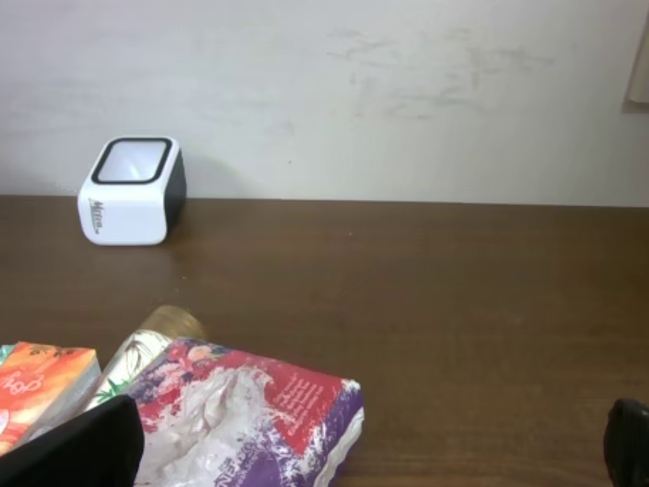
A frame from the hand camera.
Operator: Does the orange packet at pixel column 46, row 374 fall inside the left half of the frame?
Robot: yes
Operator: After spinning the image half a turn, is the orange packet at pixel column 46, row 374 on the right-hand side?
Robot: yes
